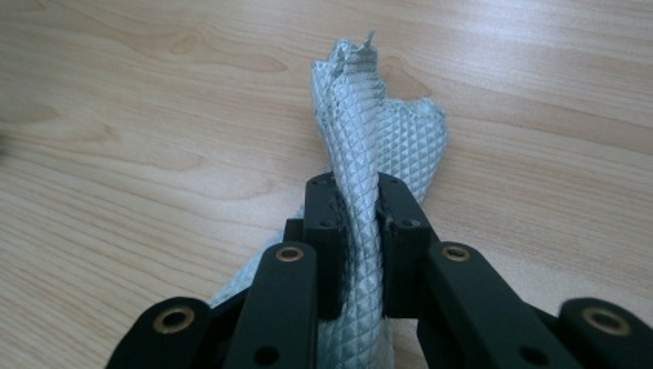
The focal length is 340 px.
Q: Which of the two, the surface at x=341, y=196 or the surface at x=538, y=182, is further from the camera? Answer in a sentence.
A: The surface at x=538, y=182, it's more distant.
Q: How far back from the lens is the surface at x=390, y=199? Tell me briefly.
A: Around 0.084 metres.
Q: whats closer to the camera the surface at x=296, y=200 or the surface at x=308, y=23
Answer in a sentence.
A: The closer one is the surface at x=296, y=200.
Q: please estimate depth for the surface at x=565, y=145
Tell me briefly.
A: Maybe 0.127 metres.
